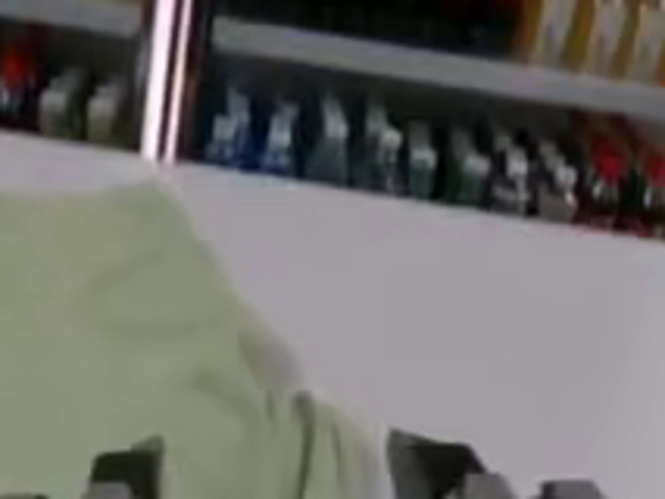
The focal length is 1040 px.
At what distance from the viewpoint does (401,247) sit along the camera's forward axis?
646 millimetres

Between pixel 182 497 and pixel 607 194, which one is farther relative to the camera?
pixel 607 194

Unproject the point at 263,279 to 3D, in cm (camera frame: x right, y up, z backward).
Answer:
(-3.8, -1.7, -57.1)

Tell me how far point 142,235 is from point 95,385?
0.158m

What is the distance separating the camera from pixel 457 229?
27.16 inches

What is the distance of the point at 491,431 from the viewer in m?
0.473

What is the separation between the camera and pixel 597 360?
560 millimetres

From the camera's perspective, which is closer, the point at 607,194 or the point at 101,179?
the point at 101,179

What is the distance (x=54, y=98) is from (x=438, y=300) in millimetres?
1060

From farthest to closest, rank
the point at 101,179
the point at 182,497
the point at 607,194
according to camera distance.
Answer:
the point at 607,194, the point at 101,179, the point at 182,497

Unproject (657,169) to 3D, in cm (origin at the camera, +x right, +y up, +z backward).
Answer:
(49.3, 11.9, -160.1)

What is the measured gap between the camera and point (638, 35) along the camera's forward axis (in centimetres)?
150.1

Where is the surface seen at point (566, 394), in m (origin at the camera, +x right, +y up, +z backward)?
(0.117, -0.073, -0.520)

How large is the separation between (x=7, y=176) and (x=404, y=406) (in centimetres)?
30.7

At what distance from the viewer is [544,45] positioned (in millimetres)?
1502

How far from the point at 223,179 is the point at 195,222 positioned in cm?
7.8

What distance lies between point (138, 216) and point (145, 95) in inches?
31.73

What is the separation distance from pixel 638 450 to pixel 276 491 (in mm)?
184

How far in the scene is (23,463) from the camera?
0.389 meters

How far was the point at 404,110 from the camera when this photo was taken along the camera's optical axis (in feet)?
5.731

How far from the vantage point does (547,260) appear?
0.675m

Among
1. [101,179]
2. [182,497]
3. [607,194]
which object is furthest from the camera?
[607,194]
